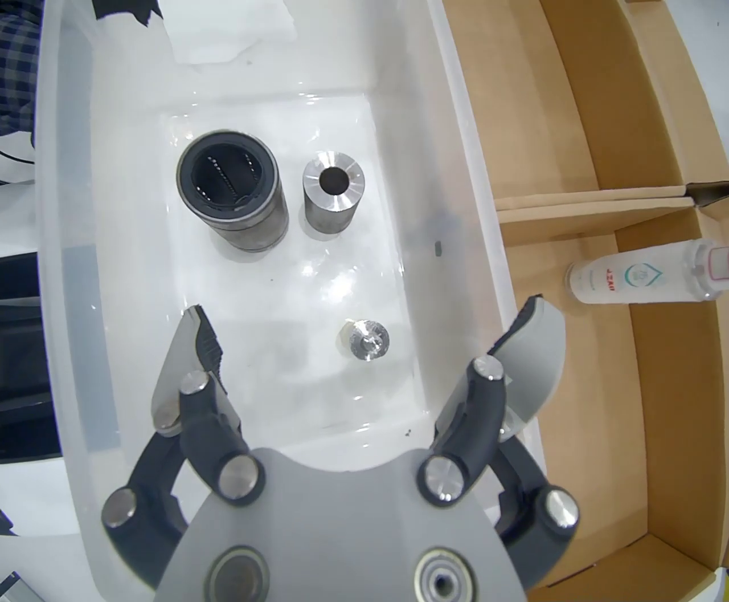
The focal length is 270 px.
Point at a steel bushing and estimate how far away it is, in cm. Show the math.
Location: (331, 196)
Endpoints: (304, 194), (364, 189)
Apparent span = sqrt((364 - 304)^2 + (194 - 189)^2) = 60 px
Physical span: about 3.6 cm
Distance = focal length * physical span / apparent span = 270 * 3.6 / 60 = 16.2 cm
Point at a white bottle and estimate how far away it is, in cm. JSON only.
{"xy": [643, 279], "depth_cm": 17.5}
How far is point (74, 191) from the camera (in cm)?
11.3
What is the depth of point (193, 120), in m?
0.20
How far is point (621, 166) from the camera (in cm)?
22.8
